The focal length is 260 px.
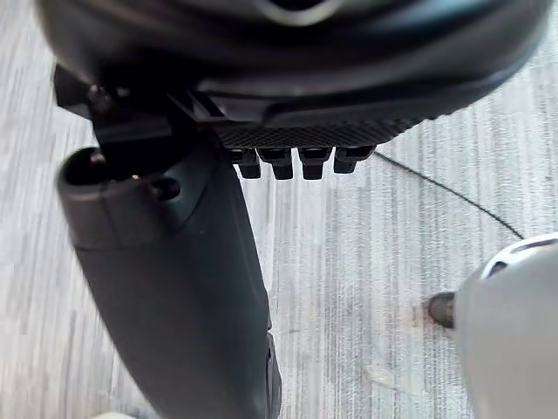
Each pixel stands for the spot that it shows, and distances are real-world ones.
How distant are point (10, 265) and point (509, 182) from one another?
4.807 feet

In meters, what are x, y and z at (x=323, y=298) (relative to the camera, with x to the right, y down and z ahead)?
(0.087, 0.199, 0.615)

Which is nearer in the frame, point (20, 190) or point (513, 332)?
point (513, 332)

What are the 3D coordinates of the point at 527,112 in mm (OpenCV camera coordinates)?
(478, -202, 515)

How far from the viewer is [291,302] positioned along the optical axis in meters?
0.643

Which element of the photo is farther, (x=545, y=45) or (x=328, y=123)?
(x=545, y=45)

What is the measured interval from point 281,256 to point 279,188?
0.180 m

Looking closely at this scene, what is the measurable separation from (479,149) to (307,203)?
1.240 feet

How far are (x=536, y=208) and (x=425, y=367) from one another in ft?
1.215

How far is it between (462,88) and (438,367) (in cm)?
62.3

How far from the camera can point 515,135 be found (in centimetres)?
51.7

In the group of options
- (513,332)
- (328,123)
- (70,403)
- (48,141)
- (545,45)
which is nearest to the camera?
(328,123)

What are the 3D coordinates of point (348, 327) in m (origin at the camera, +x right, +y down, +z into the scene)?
(0.138, 0.252, 0.585)

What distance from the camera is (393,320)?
55.4 cm

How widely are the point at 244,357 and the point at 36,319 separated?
1117mm

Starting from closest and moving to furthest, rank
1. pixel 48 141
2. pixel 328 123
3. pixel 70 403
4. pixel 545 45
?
pixel 328 123, pixel 545 45, pixel 70 403, pixel 48 141

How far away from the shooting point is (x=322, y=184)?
0.656 meters

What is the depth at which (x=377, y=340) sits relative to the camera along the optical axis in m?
0.560

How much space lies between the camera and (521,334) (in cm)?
15.1

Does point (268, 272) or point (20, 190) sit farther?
point (20, 190)

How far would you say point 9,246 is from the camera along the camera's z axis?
90.8 centimetres

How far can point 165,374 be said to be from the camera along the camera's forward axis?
0.205 ft

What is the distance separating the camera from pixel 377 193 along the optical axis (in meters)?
0.601
